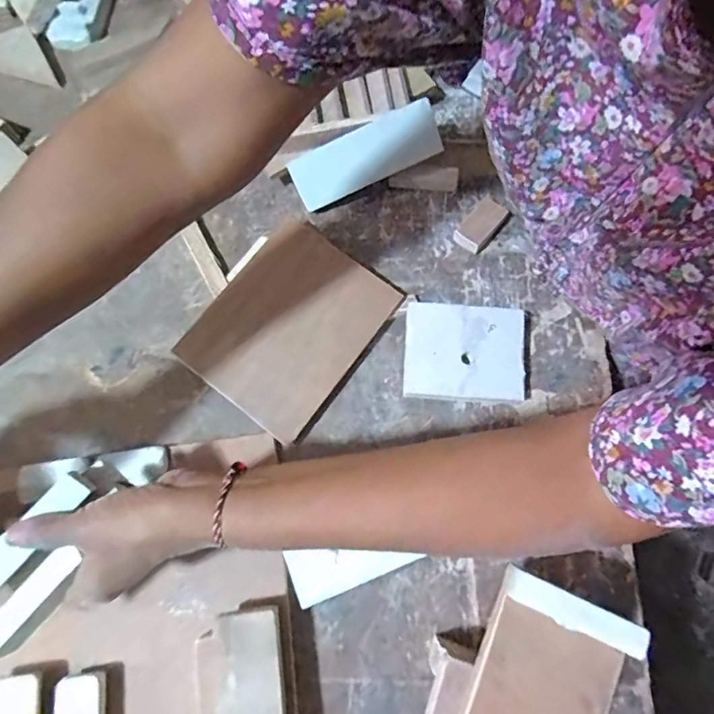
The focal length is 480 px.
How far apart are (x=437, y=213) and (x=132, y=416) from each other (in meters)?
0.35

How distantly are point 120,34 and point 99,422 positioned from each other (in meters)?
0.45

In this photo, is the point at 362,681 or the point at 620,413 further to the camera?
the point at 362,681

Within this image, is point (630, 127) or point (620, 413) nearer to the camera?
point (620, 413)

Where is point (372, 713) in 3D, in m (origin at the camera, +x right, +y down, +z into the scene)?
(0.012, 0.268, 0.360)

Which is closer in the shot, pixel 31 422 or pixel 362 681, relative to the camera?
pixel 362 681

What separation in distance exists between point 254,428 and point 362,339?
0.401ft

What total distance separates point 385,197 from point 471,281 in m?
0.12

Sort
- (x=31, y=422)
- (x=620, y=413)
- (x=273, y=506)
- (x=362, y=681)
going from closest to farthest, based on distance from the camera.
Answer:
1. (x=620, y=413)
2. (x=273, y=506)
3. (x=362, y=681)
4. (x=31, y=422)

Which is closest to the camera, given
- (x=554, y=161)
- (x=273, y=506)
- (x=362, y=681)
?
(x=273, y=506)

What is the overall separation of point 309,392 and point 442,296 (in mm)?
157

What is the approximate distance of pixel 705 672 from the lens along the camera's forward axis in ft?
4.06

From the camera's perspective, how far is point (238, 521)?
0.25 m

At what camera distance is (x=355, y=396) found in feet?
1.41

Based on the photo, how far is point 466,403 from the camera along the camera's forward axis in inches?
16.62

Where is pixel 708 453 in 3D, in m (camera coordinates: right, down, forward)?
(0.137, 0.038, 0.187)

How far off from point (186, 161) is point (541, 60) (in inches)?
7.44

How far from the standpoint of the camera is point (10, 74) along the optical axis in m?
0.56

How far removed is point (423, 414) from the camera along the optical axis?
1.384 ft

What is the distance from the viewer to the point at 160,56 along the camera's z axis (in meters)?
0.22

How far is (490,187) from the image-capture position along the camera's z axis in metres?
0.48

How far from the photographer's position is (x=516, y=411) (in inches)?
16.73

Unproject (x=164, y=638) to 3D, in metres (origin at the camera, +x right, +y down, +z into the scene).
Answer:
(-0.146, 0.213, 0.364)
